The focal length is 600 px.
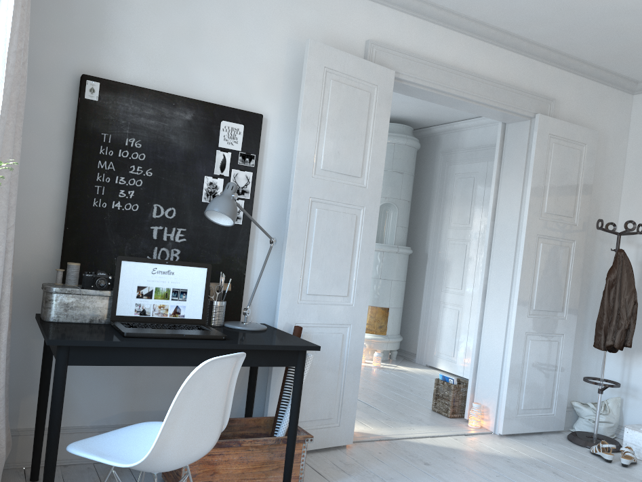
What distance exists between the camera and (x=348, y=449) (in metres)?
3.68

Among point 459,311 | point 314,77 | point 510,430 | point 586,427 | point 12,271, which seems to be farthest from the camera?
point 459,311

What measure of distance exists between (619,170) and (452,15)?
2.09 m

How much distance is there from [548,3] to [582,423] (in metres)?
3.11

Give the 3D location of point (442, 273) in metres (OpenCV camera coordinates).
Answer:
(1.38, 0.38, 6.85)

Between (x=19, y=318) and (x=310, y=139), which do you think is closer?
(x=19, y=318)

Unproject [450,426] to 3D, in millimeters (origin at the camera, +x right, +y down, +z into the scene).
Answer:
(957, 1371, 4417)

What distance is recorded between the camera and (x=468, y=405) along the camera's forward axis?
183 inches

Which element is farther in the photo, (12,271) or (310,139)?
(310,139)

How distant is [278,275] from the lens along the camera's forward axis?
11.5 feet

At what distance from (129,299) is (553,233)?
3151mm

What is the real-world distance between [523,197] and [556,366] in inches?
52.1

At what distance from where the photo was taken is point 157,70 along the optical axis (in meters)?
3.12

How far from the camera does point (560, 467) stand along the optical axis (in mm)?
3794

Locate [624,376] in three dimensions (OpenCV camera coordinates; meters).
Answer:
(2.41, 1.07, 4.76)

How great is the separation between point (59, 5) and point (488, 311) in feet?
11.4

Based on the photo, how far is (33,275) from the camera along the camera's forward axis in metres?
2.87

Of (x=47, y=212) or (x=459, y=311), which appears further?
(x=459, y=311)

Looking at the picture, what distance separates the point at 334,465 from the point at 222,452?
0.88 meters

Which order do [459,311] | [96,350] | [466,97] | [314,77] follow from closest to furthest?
[96,350], [314,77], [466,97], [459,311]

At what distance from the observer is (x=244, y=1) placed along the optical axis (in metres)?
3.33

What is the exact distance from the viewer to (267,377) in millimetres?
3492

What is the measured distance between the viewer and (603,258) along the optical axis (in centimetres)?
489
